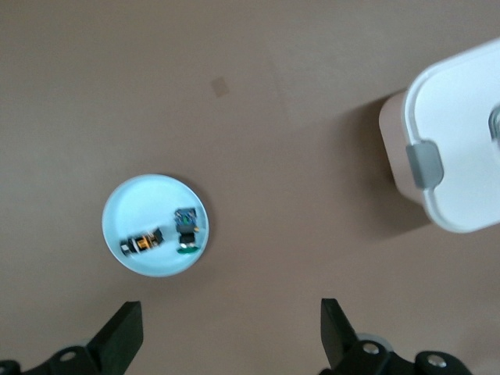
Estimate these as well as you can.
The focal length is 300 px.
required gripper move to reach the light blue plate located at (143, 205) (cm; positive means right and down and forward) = (-18.6, -0.3, 38.0)
